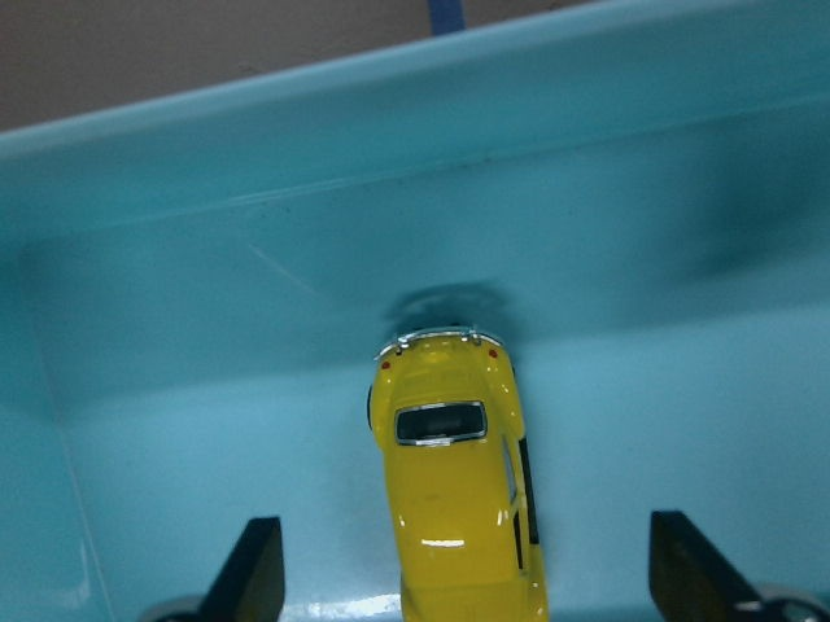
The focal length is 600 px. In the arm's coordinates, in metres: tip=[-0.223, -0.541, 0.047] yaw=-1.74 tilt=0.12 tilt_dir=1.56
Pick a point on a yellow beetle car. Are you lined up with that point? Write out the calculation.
Yellow beetle car: at (445, 408)
Spot straight below the gripper: (463, 512)
Gap right in the image ≈ -0.005 m
Gap up in the image ≈ 0.029 m
Image right, in the arm's axes = (cos(yaw), sin(yaw)) = (cos(-1.74), sin(-1.74)) = (-0.168, -0.986)
Image up, in the arm's axes = (-sin(yaw), cos(yaw)) = (0.986, -0.168)
Move = gap right × image right + gap up × image up = -0.005 × (-0.168, -0.986) + 0.029 × (0.986, -0.168) = (0.029, 0.000) m
New position = tip + move = (-0.223, -0.541) + (0.029, 0.000) = (-0.194, -0.541) m
Distance to move = √(0.029² + 0.000²) = 0.029 m
Lined up (within 0.02 m)? 0.029 ≥ 0.02, so no
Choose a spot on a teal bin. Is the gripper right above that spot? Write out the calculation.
Teal bin: at (592, 182)
Spot straight below the gripper: (463, 512)
Gap right in the image ≈ 0.039 m
Gap up in the image ≈ 0.093 m
Image right, in the arm's axes = (cos(yaw), sin(yaw)) = (cos(-1.74), sin(-1.74)) = (-0.168, -0.986)
Image up, in the arm's axes = (-sin(yaw), cos(yaw)) = (0.986, -0.168)
Move = gap right × image right + gap up × image up = 0.039 × (-0.168, -0.986) + 0.093 × (0.986, -0.168) = (0.085, -0.054) m
New position = tip + move = (-0.223, -0.541) + (0.085, -0.054) = (-0.138, -0.595) m
Distance to move = √(0.085² + (-0.054)²) = 0.101 m
Lined up (within 0.02 m)? 0.101 ≥ 0.02, so no
